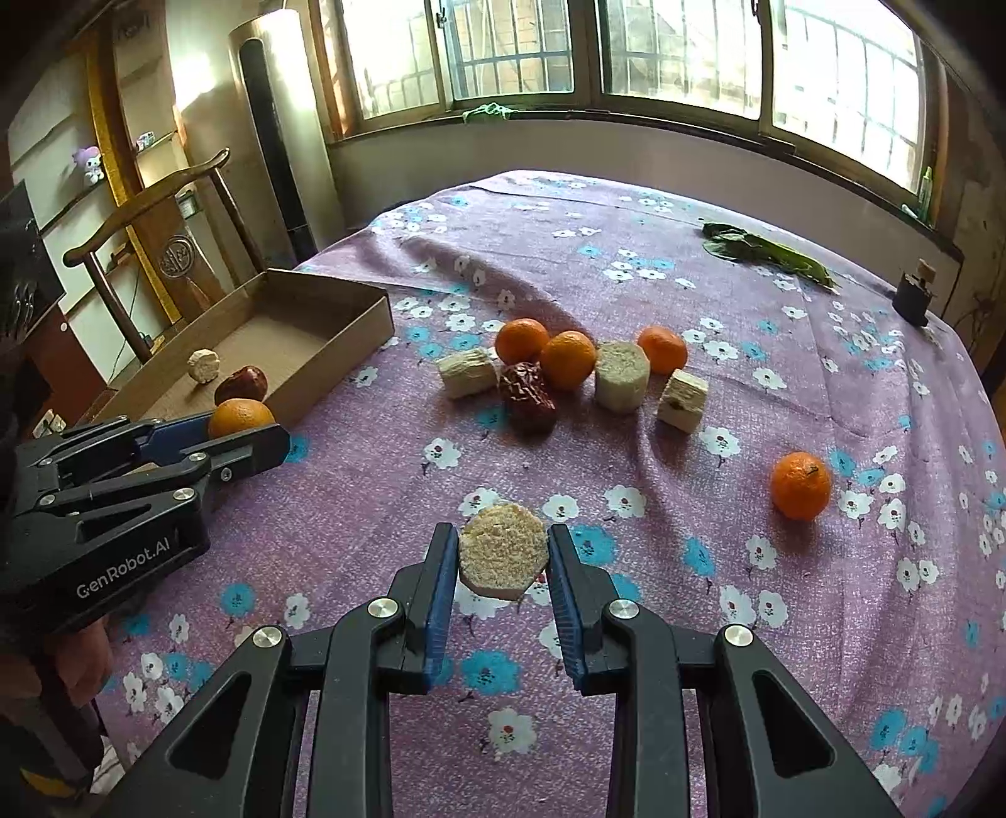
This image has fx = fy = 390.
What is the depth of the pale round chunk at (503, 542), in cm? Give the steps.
Actual size ≈ 3.0 cm
Opposite edges: (503, 503), (503, 599)
Size in the image = 599 - 503 = 96 px
Distance = focal length · actual size / size in the image = 390 · 3.0 / 96 = 12.2 cm
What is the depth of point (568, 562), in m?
0.098
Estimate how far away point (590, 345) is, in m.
0.216
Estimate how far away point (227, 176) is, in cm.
134.3
